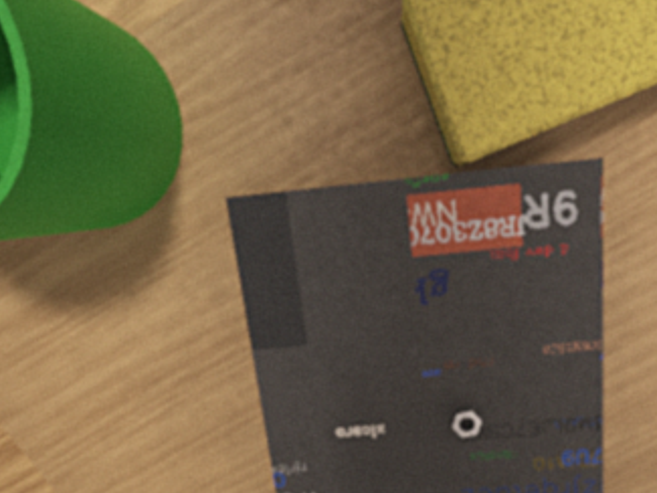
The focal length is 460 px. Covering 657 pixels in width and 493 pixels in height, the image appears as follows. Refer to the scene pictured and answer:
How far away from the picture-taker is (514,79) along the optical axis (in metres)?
0.15

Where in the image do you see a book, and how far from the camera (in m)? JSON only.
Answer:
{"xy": [395, 368], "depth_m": 0.167}

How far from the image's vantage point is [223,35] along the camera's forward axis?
19.7cm

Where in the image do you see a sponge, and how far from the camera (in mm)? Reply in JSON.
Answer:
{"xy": [558, 25], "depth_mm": 151}

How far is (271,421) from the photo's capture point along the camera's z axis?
177mm

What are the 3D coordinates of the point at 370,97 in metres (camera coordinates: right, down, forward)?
(0.019, -0.059, 0.191)

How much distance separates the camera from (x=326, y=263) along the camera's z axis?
0.17 metres

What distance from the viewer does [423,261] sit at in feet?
0.53

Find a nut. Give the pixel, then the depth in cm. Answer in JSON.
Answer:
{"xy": [467, 427], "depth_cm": 16.3}

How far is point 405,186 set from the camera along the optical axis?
16.0 cm

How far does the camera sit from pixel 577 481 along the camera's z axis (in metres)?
0.16

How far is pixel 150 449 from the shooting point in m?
0.22
